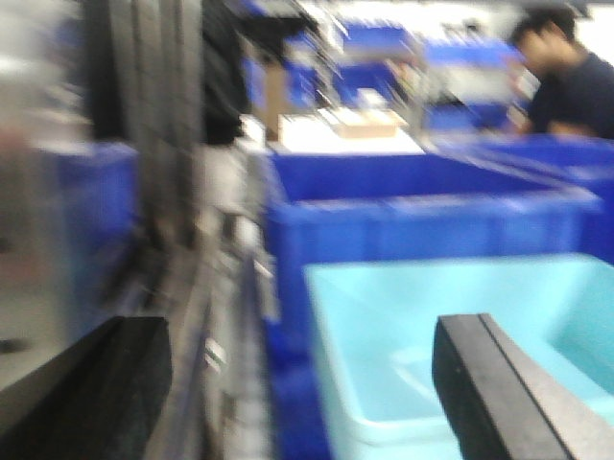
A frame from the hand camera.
<question>How much distance lies between the surface at [551, 395] and the surface at [311, 166], point to point? No need to be exact. Don't use digits.</question>
<answer>eighty-one centimetres</answer>
<question>For my depth test, please say which of the surface at [368, 351] and the surface at [311, 166] is the farther object.</question>
<answer>the surface at [311, 166]</answer>
<question>If I'm looking through this camera, how far away is the surface at [180, 35]? No need to be exact. Don't use digits.</question>
<answer>eighty-three centimetres</answer>
<question>Is the surface at [551, 395] in excess of 20 centimetres from the lens?</question>
<answer>no</answer>
<question>For this image, determine the depth of the surface at [481, 353]. No need to be exact. Don't use digits.</question>
<answer>ten centimetres</answer>
